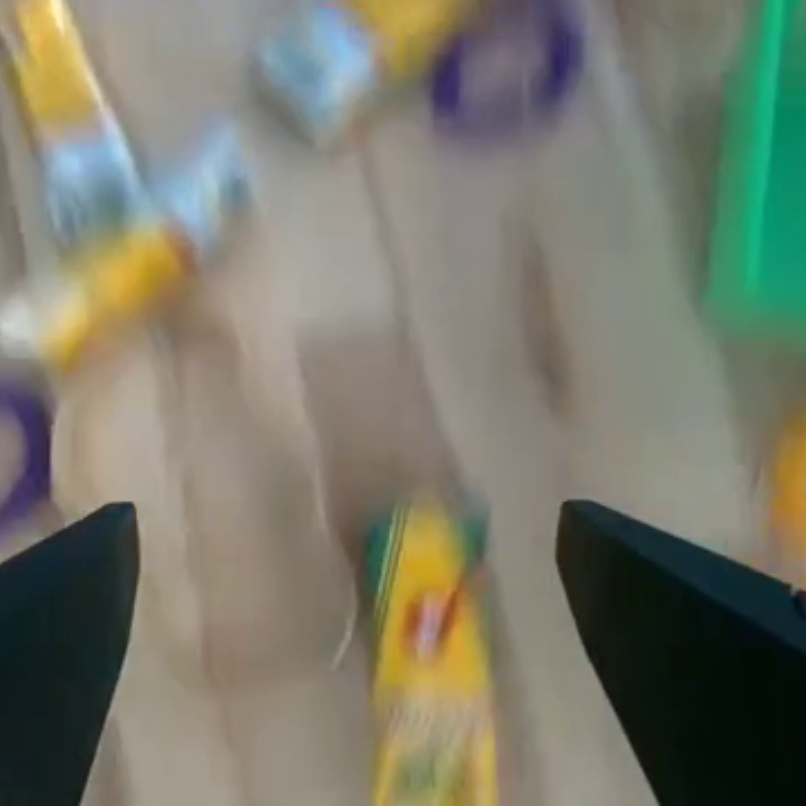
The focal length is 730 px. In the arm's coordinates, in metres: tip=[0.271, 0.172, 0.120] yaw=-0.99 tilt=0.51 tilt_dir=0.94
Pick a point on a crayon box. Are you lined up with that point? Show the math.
Crayon box: at (426, 650)
Spot straight below the gripper: (405, 503)
Offset right in the image ≈ 0.007 m
Offset up in the image ≈ -0.043 m
Image right, in the arm's axes = (cos(yaw), sin(yaw)) = (cos(-0.99), sin(-0.99)) = (0.549, -0.836)
Image up, in the arm's axes = (-sin(yaw), cos(yaw)) = (0.836, 0.549)
Move = offset right * image right + offset up * image up = 0.007 * (0.549, -0.836) + (-0.043) * (0.836, 0.549) = (-0.032, -0.029) m
New position = tip + move = (0.271, 0.172) + (-0.032, -0.029) = (0.239, 0.143) m
Length of the move = sqrt((-0.032)^2 + (-0.029)^2) = 0.043 m
Lined up (within 0.02 m)? 0.043 >= 0.02, so no
